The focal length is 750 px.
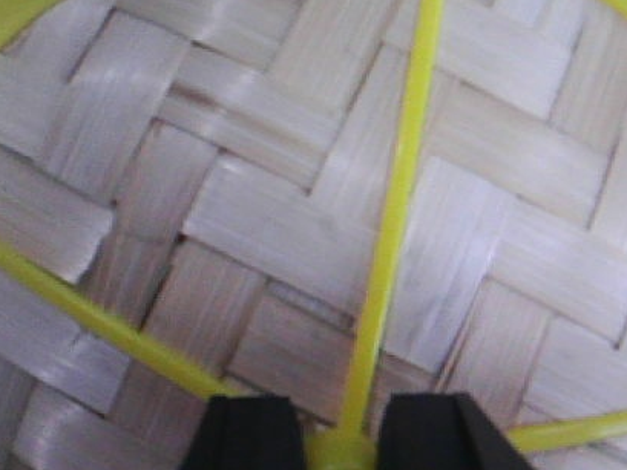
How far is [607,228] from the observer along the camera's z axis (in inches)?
5.58

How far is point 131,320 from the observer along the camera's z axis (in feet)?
0.434

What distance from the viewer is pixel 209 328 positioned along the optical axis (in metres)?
0.132

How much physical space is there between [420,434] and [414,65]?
0.071m

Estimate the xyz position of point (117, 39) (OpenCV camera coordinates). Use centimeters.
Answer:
(-3.7, -3.7, 14.6)

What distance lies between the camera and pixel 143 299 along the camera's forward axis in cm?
13.3

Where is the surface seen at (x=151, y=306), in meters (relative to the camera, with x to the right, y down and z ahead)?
(-0.028, 0.013, 0.132)

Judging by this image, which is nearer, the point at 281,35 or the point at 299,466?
the point at 299,466

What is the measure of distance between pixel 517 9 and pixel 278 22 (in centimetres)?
4.8

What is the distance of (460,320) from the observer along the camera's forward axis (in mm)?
134

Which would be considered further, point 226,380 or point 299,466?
point 226,380

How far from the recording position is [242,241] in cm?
13.3

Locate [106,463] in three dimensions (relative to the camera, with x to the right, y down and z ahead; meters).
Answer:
(-0.035, 0.038, 0.128)

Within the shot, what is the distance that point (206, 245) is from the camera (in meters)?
0.133

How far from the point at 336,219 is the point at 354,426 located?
0.118 ft

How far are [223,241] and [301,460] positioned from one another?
4.6 cm

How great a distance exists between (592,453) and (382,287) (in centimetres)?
4.9

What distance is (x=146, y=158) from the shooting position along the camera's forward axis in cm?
13.6

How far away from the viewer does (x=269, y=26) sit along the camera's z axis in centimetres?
14.5

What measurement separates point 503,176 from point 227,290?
55 millimetres

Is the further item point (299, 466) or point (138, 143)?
point (138, 143)
